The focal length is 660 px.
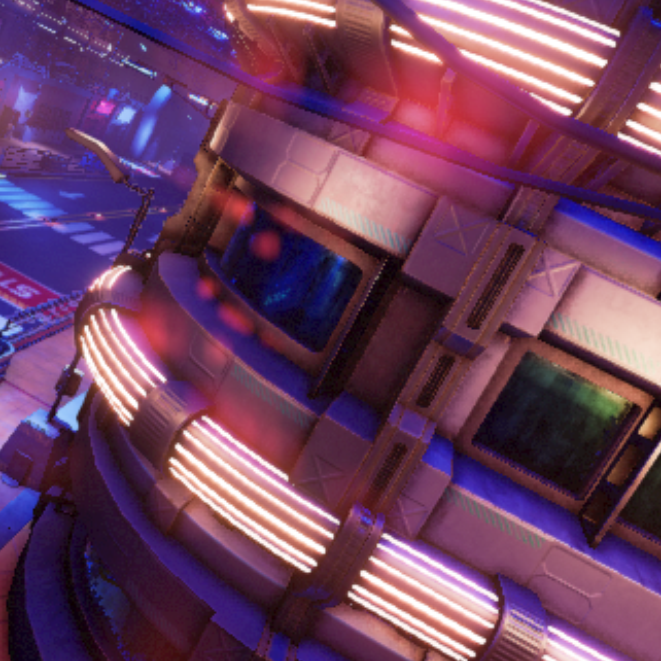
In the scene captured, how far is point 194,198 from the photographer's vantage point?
9.81m

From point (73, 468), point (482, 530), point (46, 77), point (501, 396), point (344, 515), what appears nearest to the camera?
point (344, 515)

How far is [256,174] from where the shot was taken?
6.91 m

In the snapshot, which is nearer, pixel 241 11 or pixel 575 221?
pixel 575 221

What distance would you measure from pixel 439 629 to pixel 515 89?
5106 millimetres

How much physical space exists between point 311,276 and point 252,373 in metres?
1.31

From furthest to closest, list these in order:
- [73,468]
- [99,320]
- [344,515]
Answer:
[73,468], [99,320], [344,515]

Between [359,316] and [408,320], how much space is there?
480 mm

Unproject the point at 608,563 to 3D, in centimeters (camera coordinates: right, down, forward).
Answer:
(249, 210, 679)

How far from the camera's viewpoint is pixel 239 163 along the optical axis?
281 inches

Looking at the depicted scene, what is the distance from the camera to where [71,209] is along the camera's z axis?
32410mm

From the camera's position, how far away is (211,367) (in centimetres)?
694

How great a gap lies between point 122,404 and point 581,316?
15.1 feet

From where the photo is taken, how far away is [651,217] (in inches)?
111

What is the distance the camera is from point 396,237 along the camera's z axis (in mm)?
6082

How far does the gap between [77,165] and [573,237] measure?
43586mm

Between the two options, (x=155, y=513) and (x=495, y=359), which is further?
(x=155, y=513)

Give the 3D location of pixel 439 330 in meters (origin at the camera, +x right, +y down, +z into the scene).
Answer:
(0.91, -0.03, 5.99)

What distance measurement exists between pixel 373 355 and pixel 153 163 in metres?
64.8

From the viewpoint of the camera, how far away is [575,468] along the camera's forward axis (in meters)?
7.30

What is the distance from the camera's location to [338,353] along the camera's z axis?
6536 millimetres

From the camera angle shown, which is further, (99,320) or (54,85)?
(54,85)

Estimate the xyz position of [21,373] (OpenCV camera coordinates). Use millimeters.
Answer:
(-7409, 1013, 14987)
